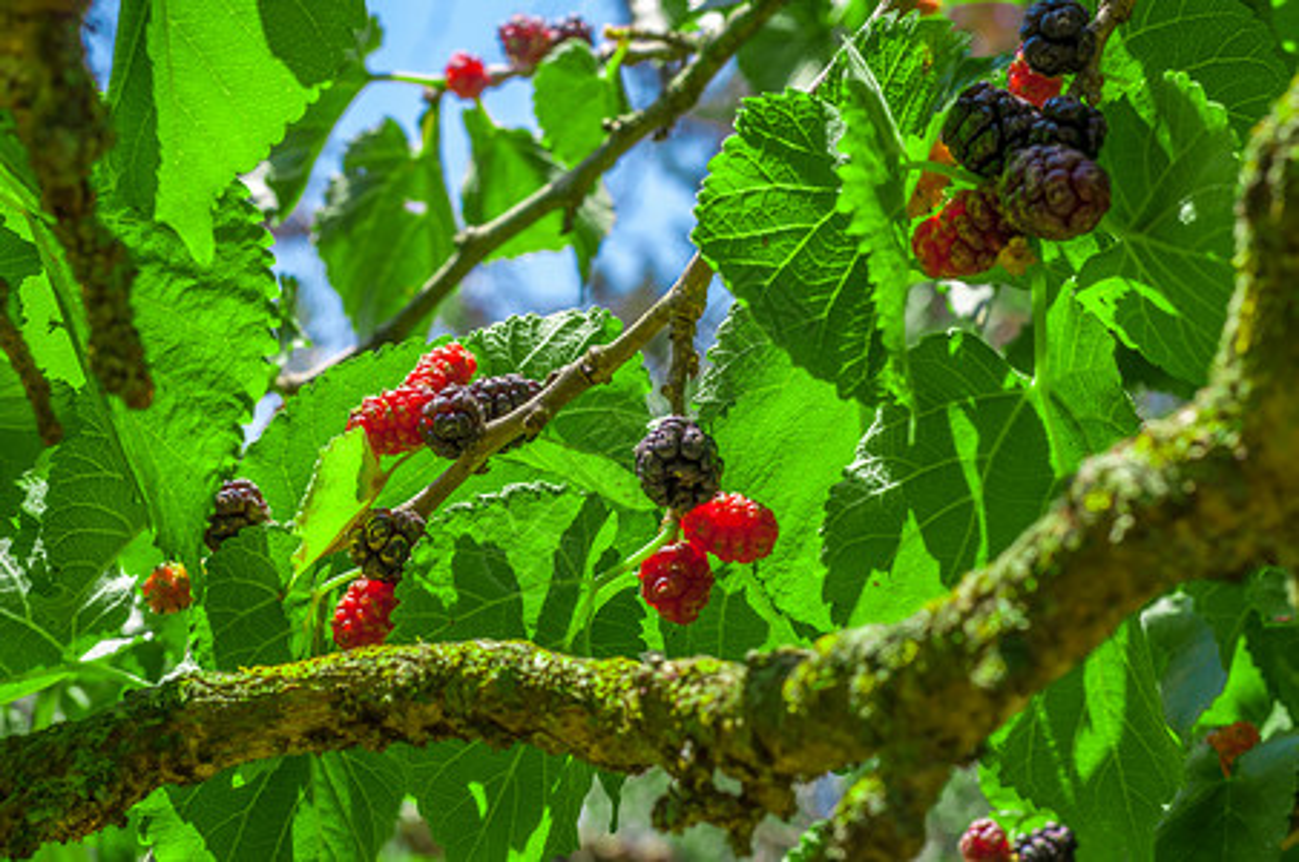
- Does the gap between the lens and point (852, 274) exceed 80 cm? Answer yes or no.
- No
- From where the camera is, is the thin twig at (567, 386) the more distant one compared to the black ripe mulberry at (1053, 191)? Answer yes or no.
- Yes
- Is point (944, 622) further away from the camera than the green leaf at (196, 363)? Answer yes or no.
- No
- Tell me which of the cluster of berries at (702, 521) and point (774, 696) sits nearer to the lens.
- The closer one is point (774, 696).
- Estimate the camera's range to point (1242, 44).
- The depth is 43.5 cm.
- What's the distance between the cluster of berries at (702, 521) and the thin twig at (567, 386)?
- 4.3 cm or so.
